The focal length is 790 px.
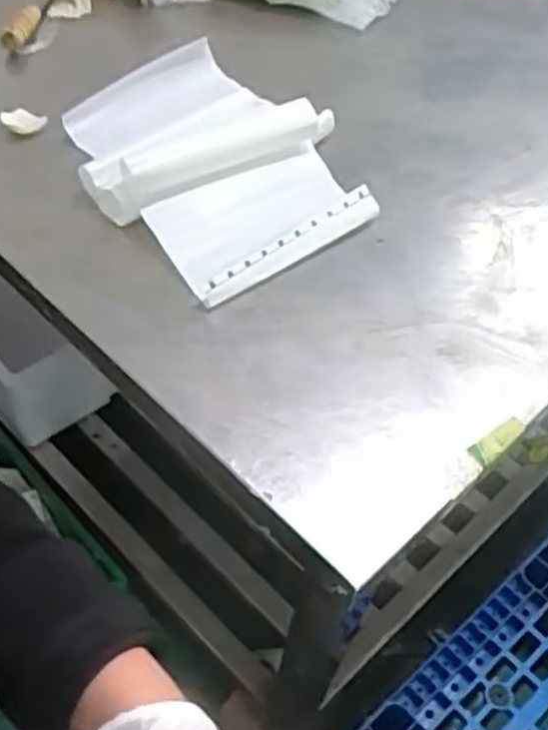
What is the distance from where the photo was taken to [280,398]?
686 millimetres

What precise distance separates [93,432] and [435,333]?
2.744 feet

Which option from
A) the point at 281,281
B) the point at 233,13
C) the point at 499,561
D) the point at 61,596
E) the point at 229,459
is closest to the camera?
the point at 61,596

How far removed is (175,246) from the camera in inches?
30.82

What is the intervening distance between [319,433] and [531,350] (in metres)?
0.21

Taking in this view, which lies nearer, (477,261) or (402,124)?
(477,261)

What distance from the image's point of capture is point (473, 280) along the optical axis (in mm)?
778

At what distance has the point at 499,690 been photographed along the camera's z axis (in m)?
1.21

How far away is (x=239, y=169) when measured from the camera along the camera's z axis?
0.82 meters

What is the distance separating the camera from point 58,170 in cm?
86.6

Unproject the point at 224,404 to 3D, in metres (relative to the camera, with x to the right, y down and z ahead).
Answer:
(-0.043, 0.035, 0.683)

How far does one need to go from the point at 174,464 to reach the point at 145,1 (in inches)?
28.35

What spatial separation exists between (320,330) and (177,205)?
195 millimetres

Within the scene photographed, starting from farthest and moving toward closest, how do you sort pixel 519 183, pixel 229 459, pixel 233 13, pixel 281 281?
pixel 233 13, pixel 519 183, pixel 281 281, pixel 229 459

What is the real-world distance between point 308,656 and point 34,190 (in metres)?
0.82

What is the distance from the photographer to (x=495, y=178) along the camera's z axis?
2.819 ft

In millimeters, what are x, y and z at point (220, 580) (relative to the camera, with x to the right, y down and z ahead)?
(-88, 353, 1282)

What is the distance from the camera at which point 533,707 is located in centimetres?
119.9

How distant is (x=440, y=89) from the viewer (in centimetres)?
95.4

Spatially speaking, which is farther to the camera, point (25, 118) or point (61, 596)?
point (25, 118)

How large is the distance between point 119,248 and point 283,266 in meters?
0.17

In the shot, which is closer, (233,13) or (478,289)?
(478,289)

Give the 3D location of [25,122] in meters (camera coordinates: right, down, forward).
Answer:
(-0.283, -0.275, 0.908)
